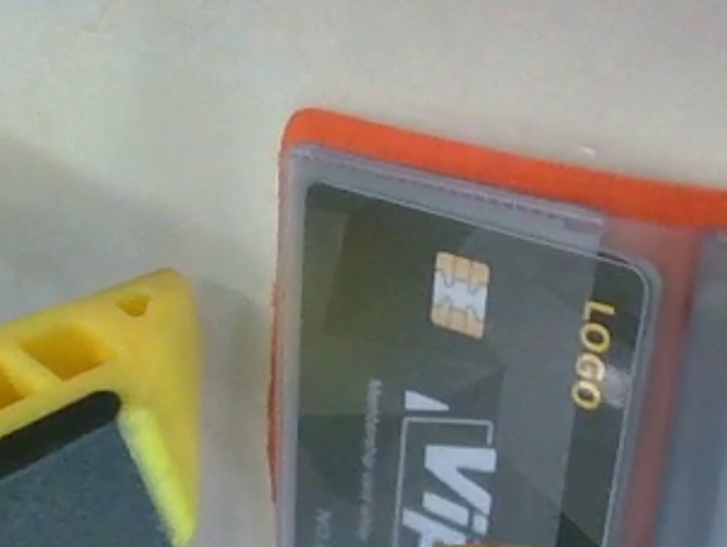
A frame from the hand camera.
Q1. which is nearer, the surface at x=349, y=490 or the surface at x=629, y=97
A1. the surface at x=629, y=97

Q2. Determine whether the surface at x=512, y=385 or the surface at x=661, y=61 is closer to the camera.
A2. the surface at x=661, y=61

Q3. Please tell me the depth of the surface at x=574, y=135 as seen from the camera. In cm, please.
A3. 12.5 centimeters

